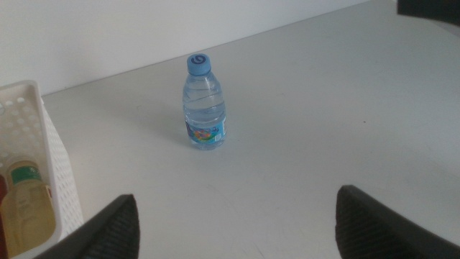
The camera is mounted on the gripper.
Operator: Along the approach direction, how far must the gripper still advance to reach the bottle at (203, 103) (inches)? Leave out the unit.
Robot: 13.4
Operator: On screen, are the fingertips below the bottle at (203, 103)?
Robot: yes
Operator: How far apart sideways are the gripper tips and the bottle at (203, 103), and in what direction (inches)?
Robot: 1.6 to the left
